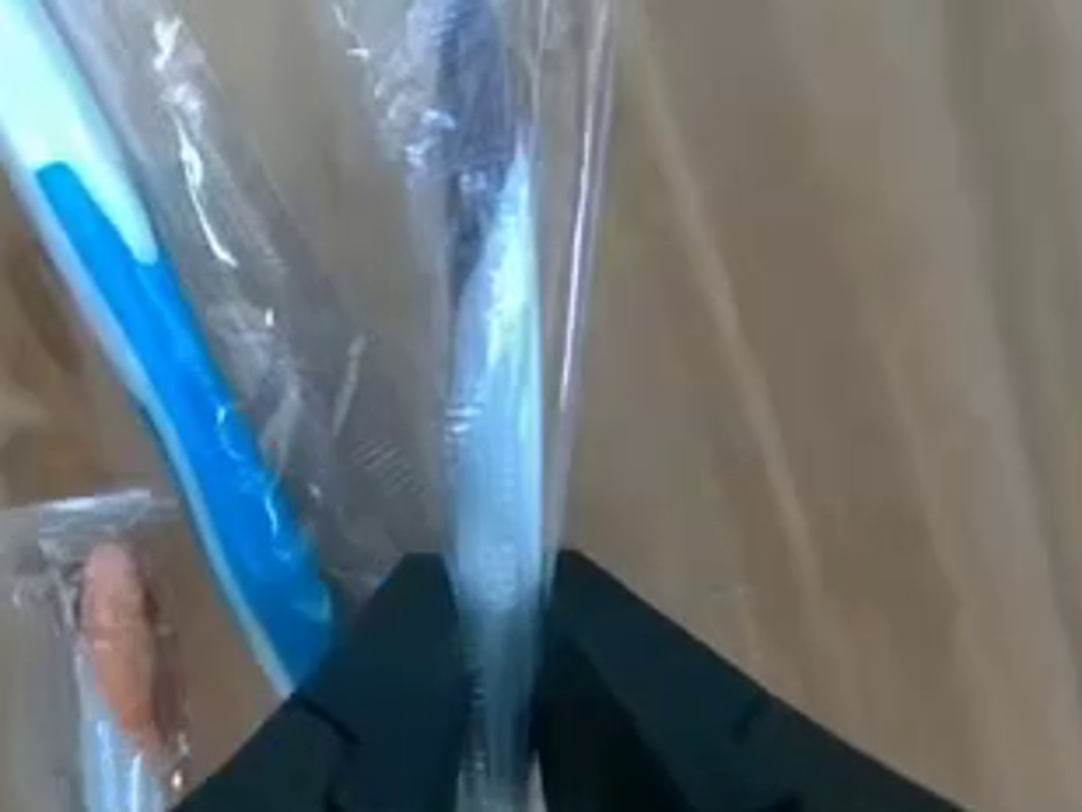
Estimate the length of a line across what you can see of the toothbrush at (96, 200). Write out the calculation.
Actual size ≈ 1.1 cm
Opposite edges: (40, 231), (136, 179)
Size in pixels = √((136 − 40)² + (231 − 179)²) = 109 px
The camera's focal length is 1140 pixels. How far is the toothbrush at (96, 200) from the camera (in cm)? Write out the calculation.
Distance from the camera = focal length × actual size / size in pixels = 1140 × 1.1 / 109 = 11.5 cm
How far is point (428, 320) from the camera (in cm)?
10.7
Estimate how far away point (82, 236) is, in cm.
10.6
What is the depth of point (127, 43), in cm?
10.8
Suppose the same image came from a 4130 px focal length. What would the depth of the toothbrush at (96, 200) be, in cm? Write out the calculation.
Distance from the camera = focal length × actual size / size in pixels = 4130 × 1.1 / 109 = 41.7 cm
